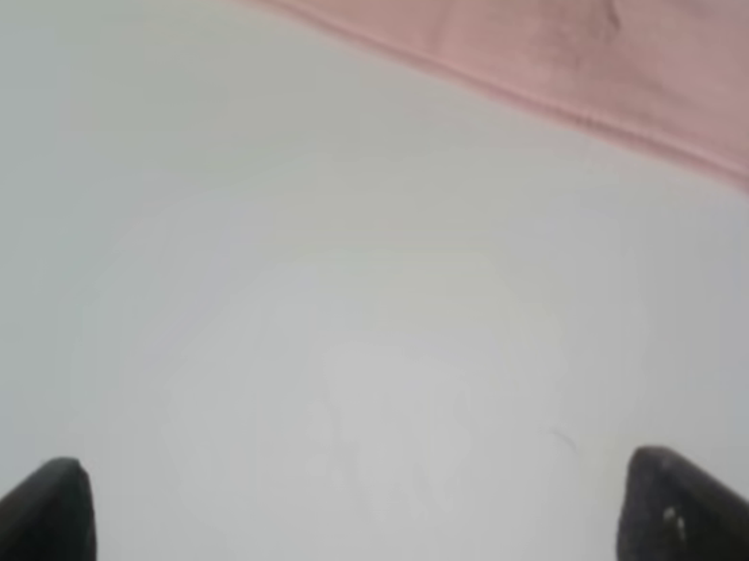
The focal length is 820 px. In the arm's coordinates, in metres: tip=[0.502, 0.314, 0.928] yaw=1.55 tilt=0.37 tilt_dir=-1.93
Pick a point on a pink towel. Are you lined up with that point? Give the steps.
Pink towel: pixel (623, 46)
Spot straight below the gripper: (510, 236)
Offset right in the image: about 0.032 m
Offset up in the image: about 0.063 m
Image right, in the arm's axes = (cos(yaw), sin(yaw)) = (cos(1.55), sin(1.55)) = (0.021, 1.000)
Image up, in the arm's axes = (-sin(yaw), cos(yaw)) = (-1.000, 0.021)
Move = offset right * image right + offset up * image up = 0.032 * (0.021, 1.000) + 0.063 * (-1.000, 0.021) = (-0.062, 0.033) m
New position = tip + move = (0.502, 0.314) + (-0.062, 0.033) = (0.440, 0.347) m
Length of the move = sqrt((-0.062)^2 + 0.033^2) = 0.070 m
Lined up (within 0.02 m)? 0.070 >= 0.02, so no
